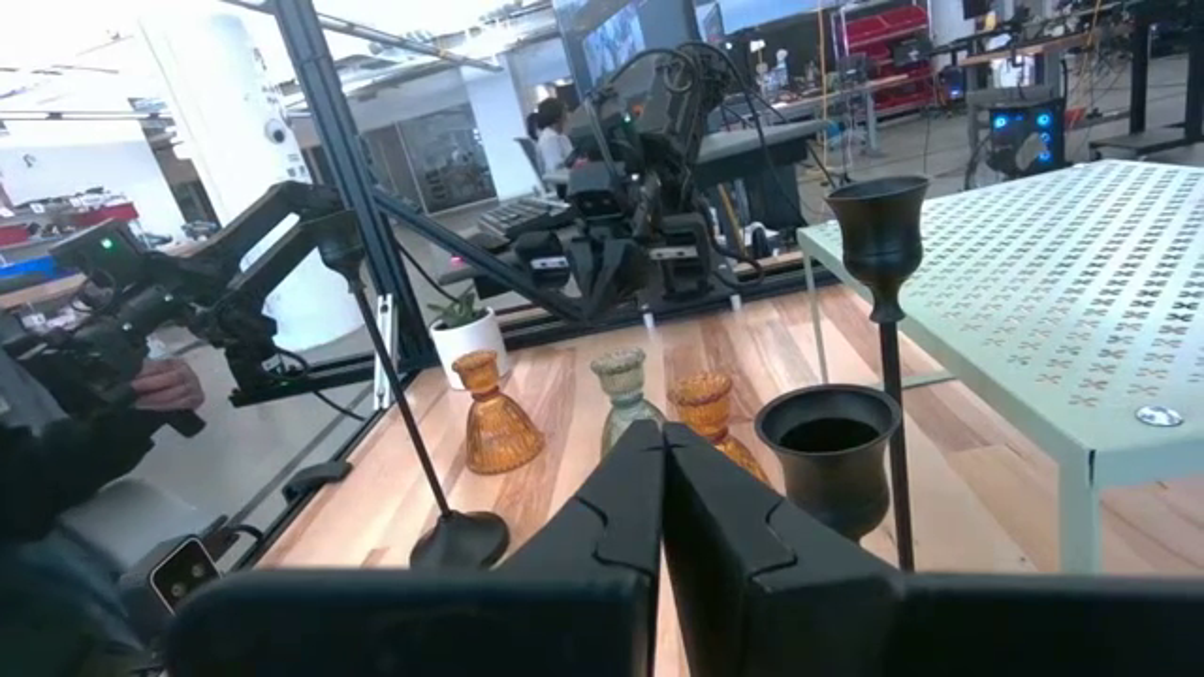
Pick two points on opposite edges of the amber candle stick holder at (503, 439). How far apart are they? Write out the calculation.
Physical span ≈ 9.5 cm
Edges: (490, 351), (508, 468)
Apparent span = √((508 − 490)² + (468 − 351)²) = 118 px
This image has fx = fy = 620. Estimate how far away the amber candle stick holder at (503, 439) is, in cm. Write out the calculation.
Distance = focal length × physical span / apparent span = 620 × 9.5 / 118 = 49.9 cm
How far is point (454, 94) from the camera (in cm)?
373.8
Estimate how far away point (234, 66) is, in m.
3.388
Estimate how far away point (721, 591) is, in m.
0.068
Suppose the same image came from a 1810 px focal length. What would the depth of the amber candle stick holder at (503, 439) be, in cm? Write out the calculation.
Distance = focal length × physical span / apparent span = 1810 × 9.5 / 118 = 145.7 cm
